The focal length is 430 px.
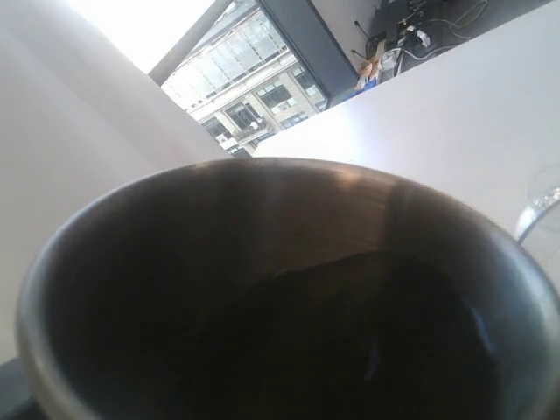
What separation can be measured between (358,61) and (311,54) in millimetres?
307

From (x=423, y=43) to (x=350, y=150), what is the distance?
73.03 inches

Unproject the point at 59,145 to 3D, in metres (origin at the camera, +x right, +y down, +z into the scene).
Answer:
(-0.268, -0.055, 0.530)

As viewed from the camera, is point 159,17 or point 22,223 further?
point 159,17

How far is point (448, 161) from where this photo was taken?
41.7cm

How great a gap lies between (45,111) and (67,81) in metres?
0.056

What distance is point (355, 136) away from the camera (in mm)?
569

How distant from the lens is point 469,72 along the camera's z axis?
1.658 ft

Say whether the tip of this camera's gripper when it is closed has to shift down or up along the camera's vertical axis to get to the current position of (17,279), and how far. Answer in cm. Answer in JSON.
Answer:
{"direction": "down", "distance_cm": 6.1}

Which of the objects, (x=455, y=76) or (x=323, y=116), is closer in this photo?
(x=455, y=76)

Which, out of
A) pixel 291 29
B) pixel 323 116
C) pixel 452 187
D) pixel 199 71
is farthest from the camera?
pixel 199 71

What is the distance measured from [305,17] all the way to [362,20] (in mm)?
561

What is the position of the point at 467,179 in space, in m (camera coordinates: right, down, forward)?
(0.167, -0.009, 0.383)

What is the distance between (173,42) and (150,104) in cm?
89.5

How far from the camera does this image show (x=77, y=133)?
0.551 m

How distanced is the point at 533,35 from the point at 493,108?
0.118 m

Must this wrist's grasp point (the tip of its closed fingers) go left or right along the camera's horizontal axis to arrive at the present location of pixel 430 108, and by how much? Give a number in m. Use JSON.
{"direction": "right", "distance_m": 0.174}

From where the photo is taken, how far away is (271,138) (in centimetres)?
75.8

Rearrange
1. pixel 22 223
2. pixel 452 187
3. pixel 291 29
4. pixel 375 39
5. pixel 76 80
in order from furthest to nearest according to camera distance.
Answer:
pixel 375 39 > pixel 291 29 > pixel 76 80 > pixel 22 223 > pixel 452 187

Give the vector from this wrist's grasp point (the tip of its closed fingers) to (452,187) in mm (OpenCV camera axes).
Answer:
(154, -34, 269)

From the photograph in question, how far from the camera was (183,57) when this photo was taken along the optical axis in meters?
1.456

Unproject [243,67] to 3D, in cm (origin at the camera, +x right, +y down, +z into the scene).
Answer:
(-25.7, -88.9, 312.5)

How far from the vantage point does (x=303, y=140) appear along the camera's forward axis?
0.666 metres

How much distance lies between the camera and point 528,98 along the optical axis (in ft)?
1.341

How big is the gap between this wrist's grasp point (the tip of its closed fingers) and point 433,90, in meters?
0.470

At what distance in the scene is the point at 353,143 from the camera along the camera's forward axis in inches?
22.03

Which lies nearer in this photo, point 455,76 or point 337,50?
point 455,76
